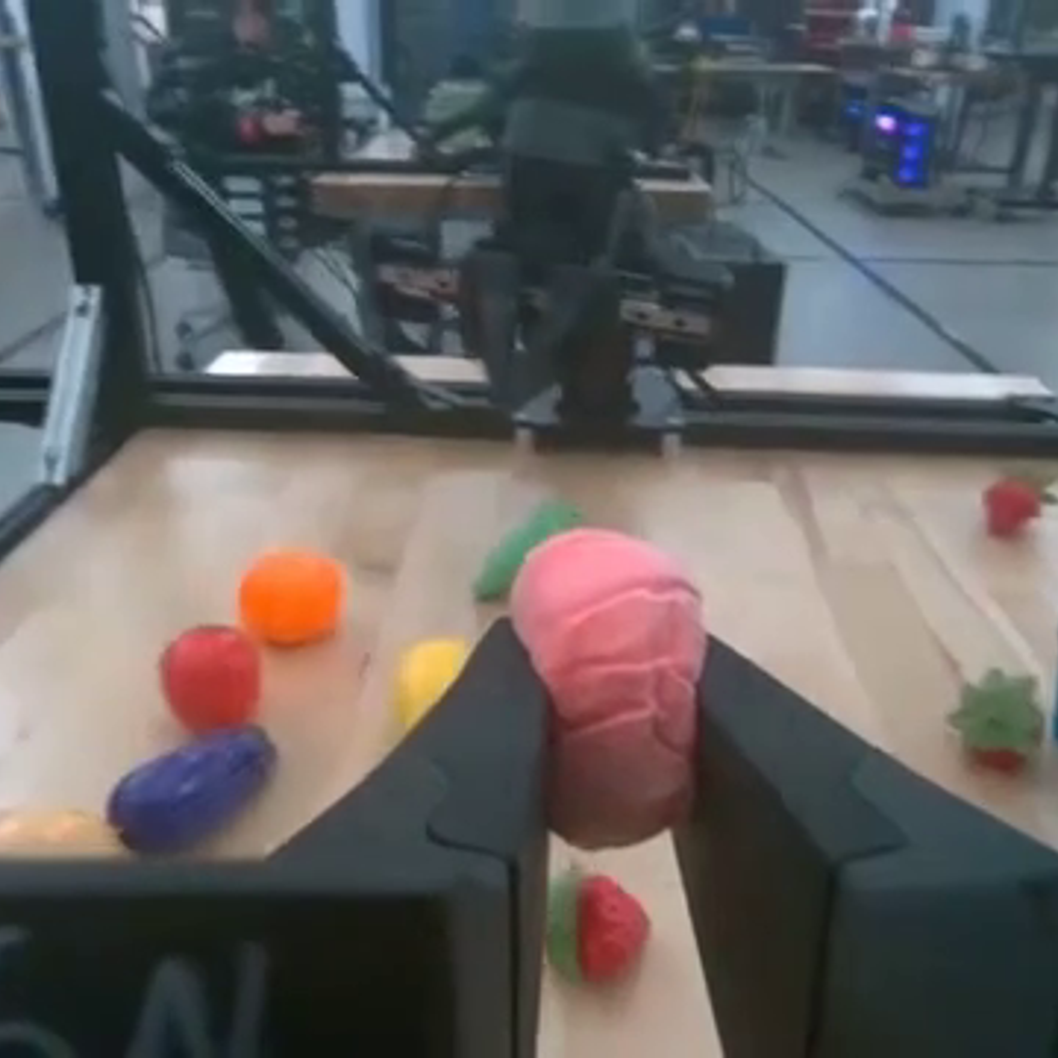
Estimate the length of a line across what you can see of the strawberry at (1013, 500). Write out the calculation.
Actual size ≈ 4.2 cm
Edges: (985, 525), (1038, 480)
Apparent size = sqrt((1038 - 985)^2 + (525 - 480)^2) = 70 px
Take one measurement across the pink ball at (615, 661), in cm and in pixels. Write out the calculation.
Actual size ≈ 3.1 cm
Edges: (592, 530), (647, 836)
Apparent size = sqrt((647 - 592)^2 + (836 - 530)^2) = 311 px
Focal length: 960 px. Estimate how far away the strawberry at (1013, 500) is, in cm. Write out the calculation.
Distance from the camera = focal length * actual size / apparent size = 960 * 4.2 / 70 = 57.6 cm
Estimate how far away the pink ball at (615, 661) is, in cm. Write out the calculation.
Distance from the camera = focal length * actual size / apparent size = 960 * 3.1 / 311 = 9.6 cm
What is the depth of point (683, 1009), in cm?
30.7
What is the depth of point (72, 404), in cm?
66.7
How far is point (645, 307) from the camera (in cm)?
48.5
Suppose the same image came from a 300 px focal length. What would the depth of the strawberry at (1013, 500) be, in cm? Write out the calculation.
Distance from the camera = focal length * actual size / apparent size = 300 * 4.2 / 70 = 18.0 cm
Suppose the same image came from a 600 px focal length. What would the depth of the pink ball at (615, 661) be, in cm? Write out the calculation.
Distance from the camera = focal length * actual size / apparent size = 600 * 3.1 / 311 = 6.0 cm
